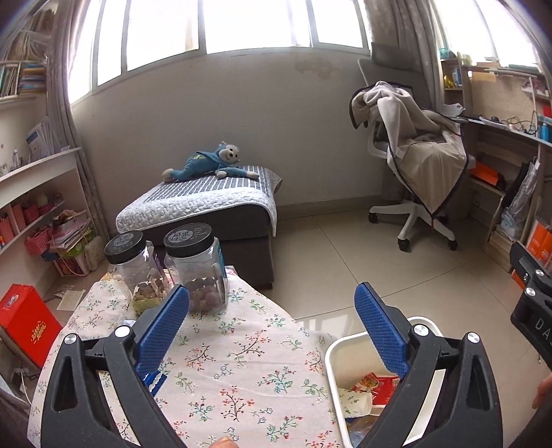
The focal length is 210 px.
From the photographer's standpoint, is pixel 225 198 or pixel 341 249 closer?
pixel 225 198

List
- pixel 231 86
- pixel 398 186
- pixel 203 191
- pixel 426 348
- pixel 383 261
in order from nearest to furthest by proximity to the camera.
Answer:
pixel 426 348 < pixel 203 191 < pixel 383 261 < pixel 231 86 < pixel 398 186

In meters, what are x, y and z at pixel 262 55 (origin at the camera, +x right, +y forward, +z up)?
(-0.068, 0.897, 0.917)

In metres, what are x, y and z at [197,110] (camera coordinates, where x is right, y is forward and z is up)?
(-0.414, 0.978, 0.614)

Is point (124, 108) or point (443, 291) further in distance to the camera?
point (124, 108)

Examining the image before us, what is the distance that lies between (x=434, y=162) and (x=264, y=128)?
2.791ft

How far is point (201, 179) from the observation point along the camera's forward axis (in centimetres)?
84.2

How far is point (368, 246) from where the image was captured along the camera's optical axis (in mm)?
975

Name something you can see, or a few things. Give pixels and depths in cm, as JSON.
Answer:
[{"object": "blue-edged wrapper", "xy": [153, 378], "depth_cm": 23.6}, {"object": "blue plush monkey", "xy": [207, 162], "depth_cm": 87.0}, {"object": "floral tablecloth", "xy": [235, 366], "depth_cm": 27.5}]

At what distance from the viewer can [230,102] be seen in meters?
0.992

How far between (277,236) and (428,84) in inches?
54.02

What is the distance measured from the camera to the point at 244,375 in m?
0.261

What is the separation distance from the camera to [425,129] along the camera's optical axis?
29.77 inches

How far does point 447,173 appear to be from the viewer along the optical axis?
0.626m

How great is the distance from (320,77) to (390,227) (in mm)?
944

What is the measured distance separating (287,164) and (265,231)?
65.4 cm

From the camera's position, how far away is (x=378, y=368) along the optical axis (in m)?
0.354

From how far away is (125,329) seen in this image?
2.46 inches
